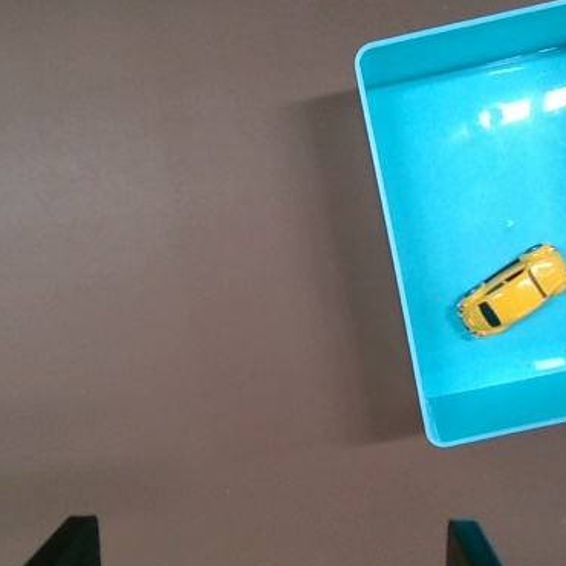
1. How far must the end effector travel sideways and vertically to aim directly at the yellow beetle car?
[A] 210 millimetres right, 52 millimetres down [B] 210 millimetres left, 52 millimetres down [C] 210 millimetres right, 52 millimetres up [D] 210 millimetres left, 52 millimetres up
[C]
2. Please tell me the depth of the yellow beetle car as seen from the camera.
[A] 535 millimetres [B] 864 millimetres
[A]
